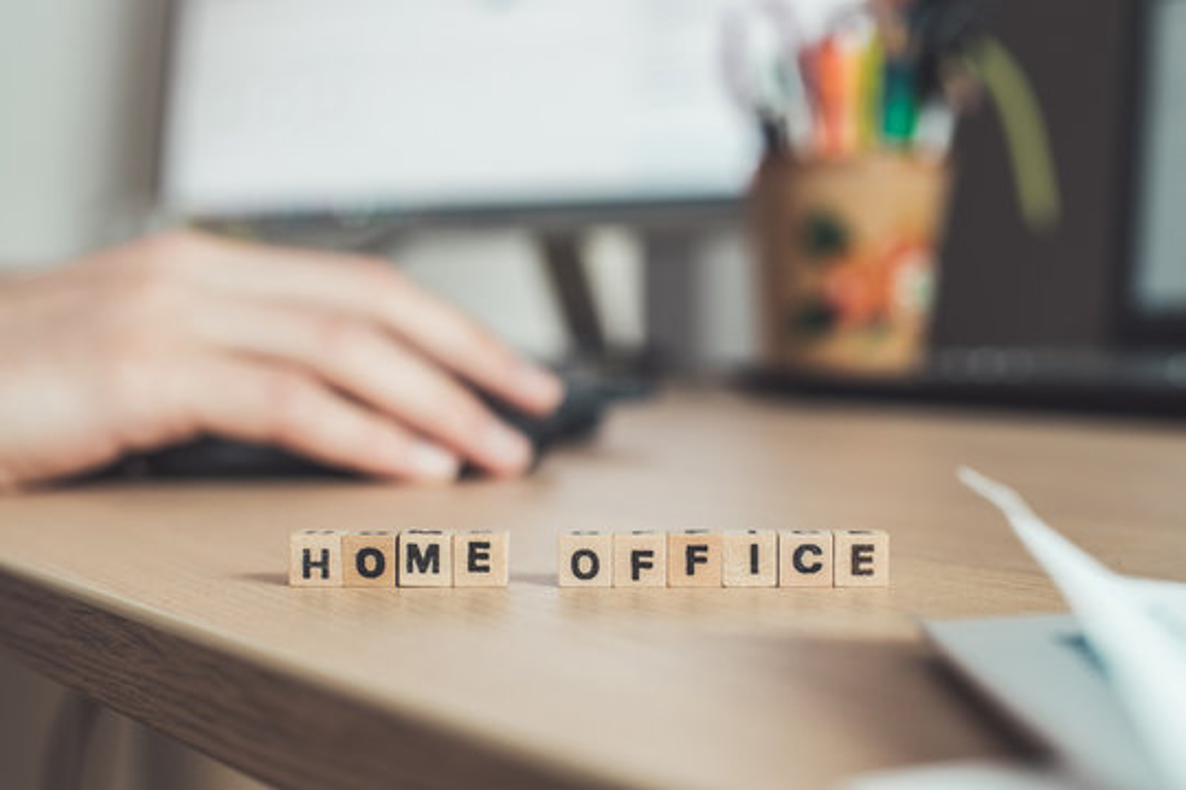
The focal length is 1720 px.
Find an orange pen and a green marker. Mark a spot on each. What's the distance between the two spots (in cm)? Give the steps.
Orange pen: at (833, 97), depth ≈ 79.2 cm
Green marker: at (899, 104), depth ≈ 78.2 cm
Offset in the image plane ≈ 2.9 cm
Depth offset = 79.2 - 78.2 = 1.0 cm
Straight-line distance = √(offset in the image plane² + depth offset²) = √(2.9² + 1.0²) = 3.1 cm
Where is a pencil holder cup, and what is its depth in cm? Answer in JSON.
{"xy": [848, 262], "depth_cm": 77.6}
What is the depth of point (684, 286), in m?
1.01
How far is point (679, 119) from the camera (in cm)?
84.1
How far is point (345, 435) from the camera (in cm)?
55.4
